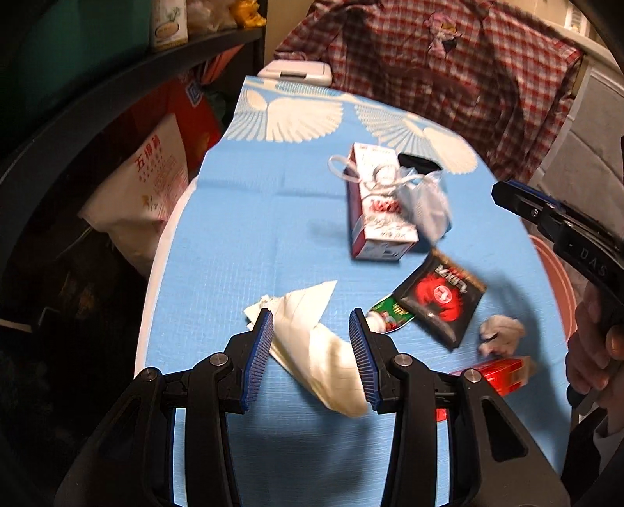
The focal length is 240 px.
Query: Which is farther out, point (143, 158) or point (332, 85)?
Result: point (332, 85)
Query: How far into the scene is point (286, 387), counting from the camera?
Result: 0.143 metres
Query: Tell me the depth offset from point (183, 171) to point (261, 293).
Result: -0.204 metres
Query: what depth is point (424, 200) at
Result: 0.184 metres
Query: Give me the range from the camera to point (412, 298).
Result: 0.182 metres
